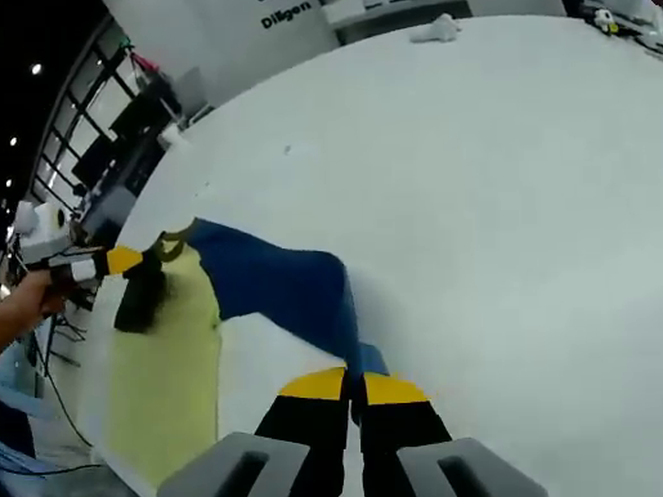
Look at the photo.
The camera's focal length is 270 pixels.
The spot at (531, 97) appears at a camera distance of 282 mm.
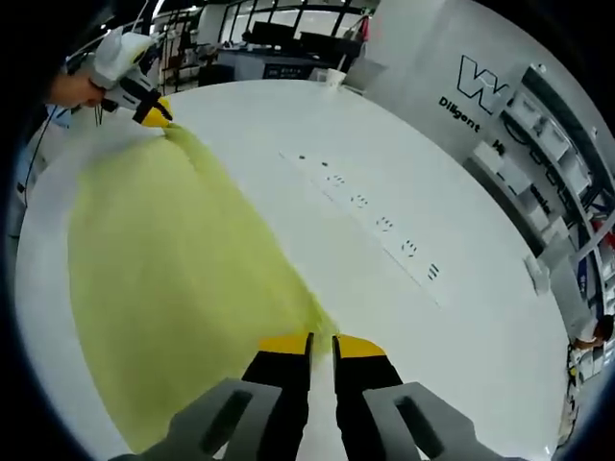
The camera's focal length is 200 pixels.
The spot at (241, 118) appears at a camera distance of 301 mm.
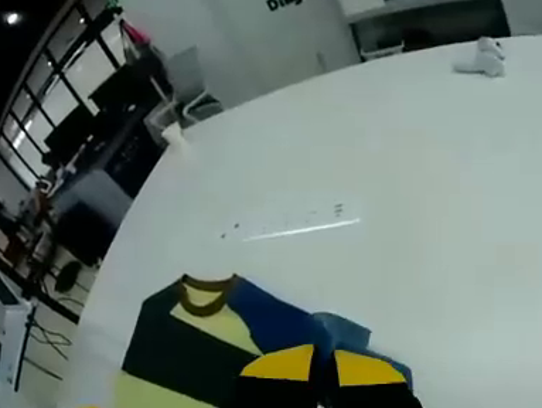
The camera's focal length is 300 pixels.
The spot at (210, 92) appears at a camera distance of 2027 mm.
